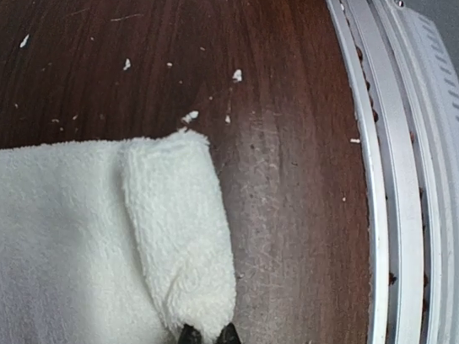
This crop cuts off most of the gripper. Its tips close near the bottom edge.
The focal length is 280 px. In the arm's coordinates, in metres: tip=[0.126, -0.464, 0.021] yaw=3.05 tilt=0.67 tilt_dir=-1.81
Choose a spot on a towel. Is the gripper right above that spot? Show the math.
Towel: at (75, 252)
Where the gripper would land: (208, 336)
Error right in the image ~ -0.050 m
Error up in the image ~ 0.029 m
Image right, in the arm's axes = (cos(yaw), sin(yaw)) = (cos(3.05), sin(3.05)) = (-0.996, 0.091)
Image up, in the arm's axes = (-sin(yaw), cos(yaw)) = (-0.091, -0.996)
Move = error right * image right + error up * image up = -0.050 * (-0.996, 0.091) + 0.029 * (-0.091, -0.996) = (0.047, -0.033) m
New position = tip + move = (0.126, -0.464) + (0.047, -0.033) = (0.173, -0.497) m
Length of the move = sqrt(0.047**2 + (-0.033)**2) = 0.057 m
Lined up (within 0.02 m)? 0.057 >= 0.02, so no
